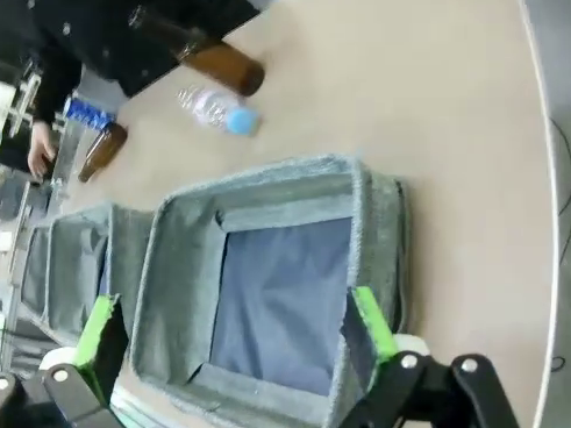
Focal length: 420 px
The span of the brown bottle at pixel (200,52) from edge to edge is 47 mm.
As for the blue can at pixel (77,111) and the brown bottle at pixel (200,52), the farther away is the blue can.
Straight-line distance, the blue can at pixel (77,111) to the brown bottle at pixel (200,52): 552 mm.
